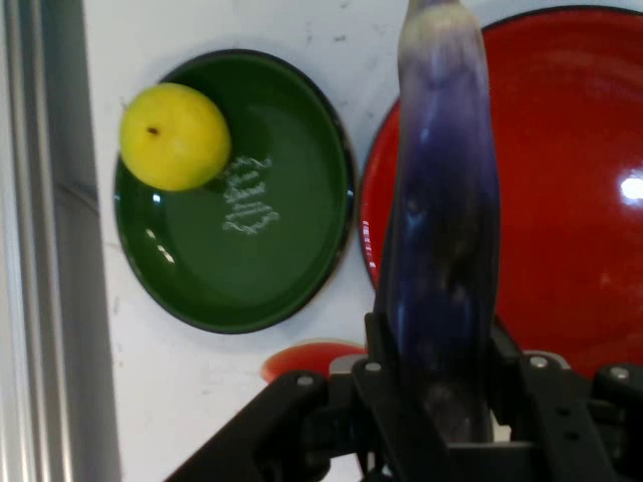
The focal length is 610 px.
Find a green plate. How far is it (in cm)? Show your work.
Pixel: (271, 271)
Endpoints: (170, 308), (305, 80)
Size in pixels = sqrt((305 - 170)**2 + (308 - 80)**2) = 265 px
True size ~ 21.9 cm
Depth = focal length * true size / size in pixels = 610 * 21.9 / 265 = 50.4 cm
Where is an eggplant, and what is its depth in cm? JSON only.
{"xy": [442, 240], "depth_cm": 15.2}
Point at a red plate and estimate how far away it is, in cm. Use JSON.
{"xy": [572, 202], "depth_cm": 40.3}
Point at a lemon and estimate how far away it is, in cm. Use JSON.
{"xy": [175, 136], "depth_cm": 45.2}
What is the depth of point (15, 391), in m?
0.65
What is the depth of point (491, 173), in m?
0.15
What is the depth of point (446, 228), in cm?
15.2
